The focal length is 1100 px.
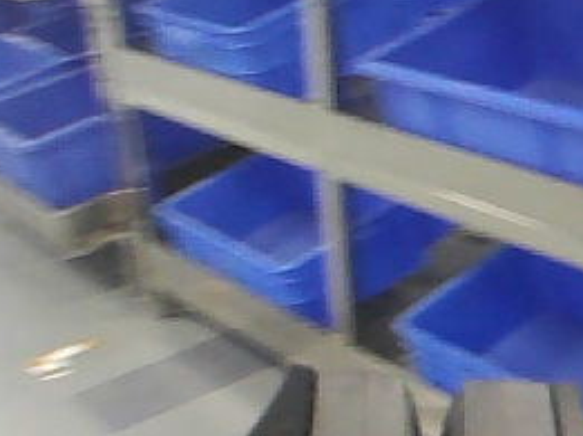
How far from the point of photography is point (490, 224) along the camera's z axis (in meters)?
1.401

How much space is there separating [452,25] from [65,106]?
1.330m

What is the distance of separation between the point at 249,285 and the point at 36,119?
0.872 meters

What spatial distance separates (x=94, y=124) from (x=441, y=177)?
1.104m

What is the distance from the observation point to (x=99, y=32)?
7.153 ft

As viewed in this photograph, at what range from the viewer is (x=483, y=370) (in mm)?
1457

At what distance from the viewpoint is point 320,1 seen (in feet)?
5.115

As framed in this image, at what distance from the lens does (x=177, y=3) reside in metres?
1.968

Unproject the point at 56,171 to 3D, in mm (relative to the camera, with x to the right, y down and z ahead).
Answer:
(-481, -98, 2361)

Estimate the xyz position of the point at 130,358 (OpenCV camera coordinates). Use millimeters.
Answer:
(-309, 274, 2204)

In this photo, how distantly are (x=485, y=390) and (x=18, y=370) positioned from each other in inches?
85.73

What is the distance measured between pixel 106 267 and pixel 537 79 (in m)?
1.290

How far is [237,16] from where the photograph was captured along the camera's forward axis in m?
2.052

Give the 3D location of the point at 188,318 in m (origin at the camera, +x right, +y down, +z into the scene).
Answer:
(-0.210, 0.209, 2.340)

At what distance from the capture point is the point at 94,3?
2.156 meters

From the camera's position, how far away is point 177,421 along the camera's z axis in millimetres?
1975

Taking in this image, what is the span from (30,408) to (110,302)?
1.375 feet

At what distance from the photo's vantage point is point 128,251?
8.026 feet
